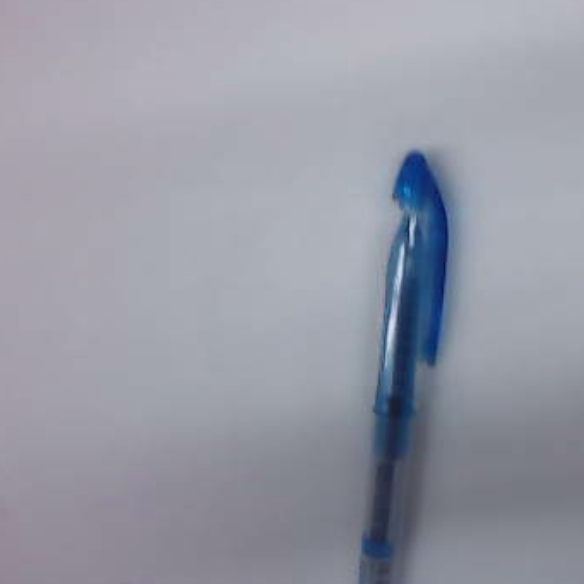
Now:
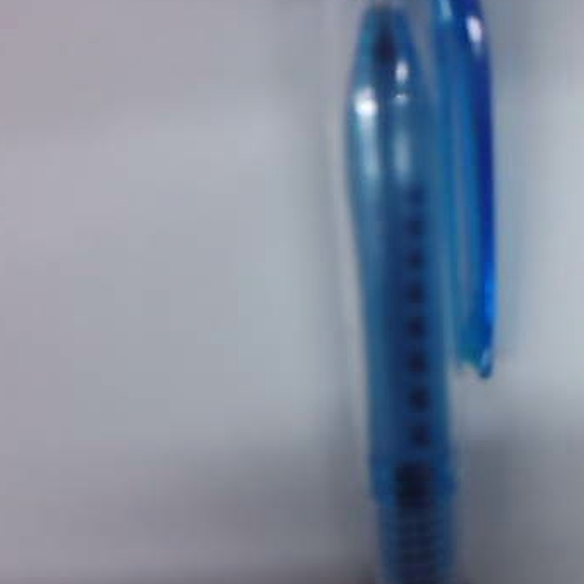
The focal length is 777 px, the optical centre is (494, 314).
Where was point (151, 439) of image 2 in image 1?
[299, 434]
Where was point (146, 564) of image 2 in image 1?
[294, 502]
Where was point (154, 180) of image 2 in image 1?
[304, 315]
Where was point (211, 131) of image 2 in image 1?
[326, 292]
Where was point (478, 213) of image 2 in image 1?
[434, 316]
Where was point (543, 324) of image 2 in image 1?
[470, 365]
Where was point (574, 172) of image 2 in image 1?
[474, 297]
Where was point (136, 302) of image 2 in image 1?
[294, 368]
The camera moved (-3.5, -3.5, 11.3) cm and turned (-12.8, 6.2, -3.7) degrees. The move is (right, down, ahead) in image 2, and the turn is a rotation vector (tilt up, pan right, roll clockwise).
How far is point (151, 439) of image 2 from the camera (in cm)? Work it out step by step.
Same point in image 1: (299, 434)
Lens distortion: small
Corrected for the turn = (299, 434) rotated by (12.8, -6.2, 3.7) degrees = (206, 244)
Parallax in y = 244 − 439 = -195 px
Pixels from centre = 244 − 314 = -70 px
Depth = (focal length × move down − pixels from centre × move ahead) ÷ parallax = (777 × (-3.5) − (-70) × 11.3) ÷ (-195) = (-2719.5 − (-791)) ÷ (-195) = -1928.5 ÷ (-195) = 9.9 cm
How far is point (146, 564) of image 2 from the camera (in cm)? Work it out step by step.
Same point in image 1: (294, 502)
Lens distortion: small
Corrected for the turn = (294, 502) rotated by (12.8, -6.2, 3.7) degrees = (202, 312)
Parallax in y = 312 − 564 = -252 px
Pixels from centre = 312 − 314 = -2 px
Depth = (focal length × move down − pixels from centre × move ahead) ÷ parallax = (777 × (-3.5) − (-2) × 11.3) ÷ (-252) = (-2719.5 − (-22.6)) ÷ (-252) = -2696.9 ÷ (-252) = 10.7 cm
